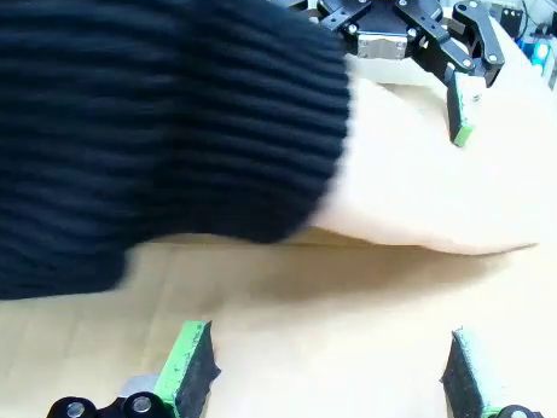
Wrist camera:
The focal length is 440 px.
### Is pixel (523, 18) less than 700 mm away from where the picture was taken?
No

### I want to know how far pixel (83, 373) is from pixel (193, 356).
Roughly 64 mm

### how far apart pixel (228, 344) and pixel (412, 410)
Roughly 72 mm

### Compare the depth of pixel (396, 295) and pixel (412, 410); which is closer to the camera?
Pixel (412, 410)

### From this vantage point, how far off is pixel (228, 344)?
Roughly 161 mm

